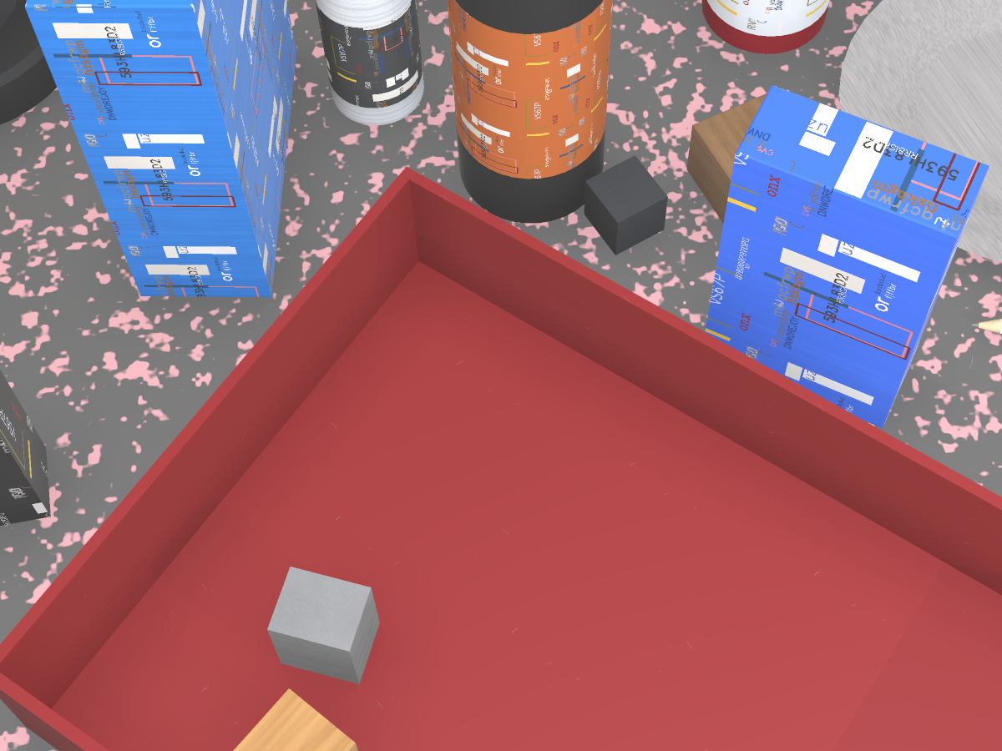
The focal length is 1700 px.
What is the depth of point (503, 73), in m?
0.774
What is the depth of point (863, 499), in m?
0.780
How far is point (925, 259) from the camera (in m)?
0.690
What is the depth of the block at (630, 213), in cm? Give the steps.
Physical size ≈ 4.0 cm
Edges: (607, 170), (644, 239)
Size in the image = sqrt((644 - 607)^2 + (239 - 170)^2) = 78 px
Depth = focal length * physical size / size in the image = 1700 * 4.0 / 78 = 87.2 cm
